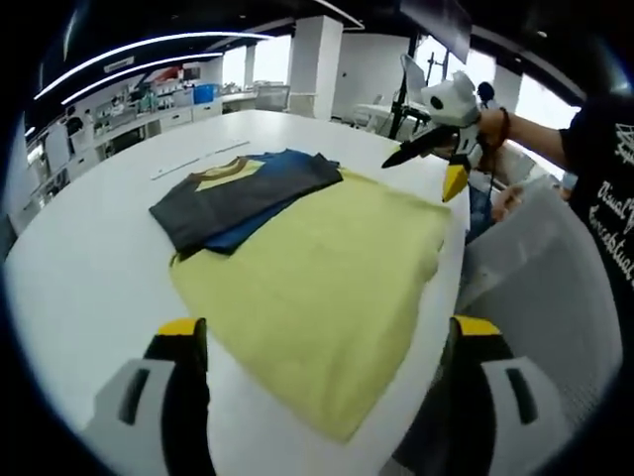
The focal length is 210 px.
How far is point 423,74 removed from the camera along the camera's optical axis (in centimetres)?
78.1

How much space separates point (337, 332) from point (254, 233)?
6.03 inches

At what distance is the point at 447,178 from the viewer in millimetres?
217

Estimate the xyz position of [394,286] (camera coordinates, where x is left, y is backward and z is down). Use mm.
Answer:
(-73, -208, 56)

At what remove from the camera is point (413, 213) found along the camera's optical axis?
32.3 centimetres

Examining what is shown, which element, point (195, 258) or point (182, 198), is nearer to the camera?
point (195, 258)

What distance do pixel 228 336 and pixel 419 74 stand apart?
3.903ft

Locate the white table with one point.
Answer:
(79,288)

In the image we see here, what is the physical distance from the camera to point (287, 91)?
228.9 cm

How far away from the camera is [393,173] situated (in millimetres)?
450

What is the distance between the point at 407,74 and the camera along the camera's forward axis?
25.61 inches

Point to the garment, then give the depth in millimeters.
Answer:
(327,268), 219 millimeters

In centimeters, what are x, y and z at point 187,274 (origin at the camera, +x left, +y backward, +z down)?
(14.8, -18.5, 4.4)

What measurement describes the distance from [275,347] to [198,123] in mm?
1048

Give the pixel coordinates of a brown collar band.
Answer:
[226, 172]

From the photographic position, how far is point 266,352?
14.3cm

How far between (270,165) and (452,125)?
0.341 m

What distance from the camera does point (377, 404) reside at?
0.117 m

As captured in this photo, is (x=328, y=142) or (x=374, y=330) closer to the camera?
(x=374, y=330)

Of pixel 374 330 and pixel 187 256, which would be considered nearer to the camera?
pixel 374 330
